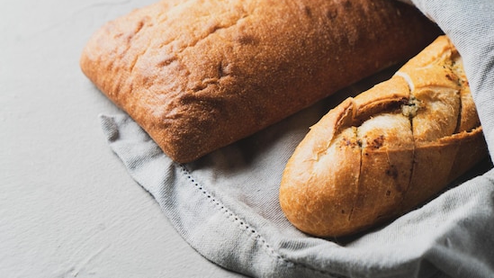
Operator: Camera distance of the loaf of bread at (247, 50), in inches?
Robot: Around 22.7 inches.
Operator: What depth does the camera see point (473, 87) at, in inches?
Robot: It's 20.9 inches away.
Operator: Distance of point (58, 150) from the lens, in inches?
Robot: It's 22.9 inches away.
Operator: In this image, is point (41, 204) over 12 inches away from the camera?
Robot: yes
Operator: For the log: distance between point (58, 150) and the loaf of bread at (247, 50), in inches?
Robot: About 5.2 inches apart.
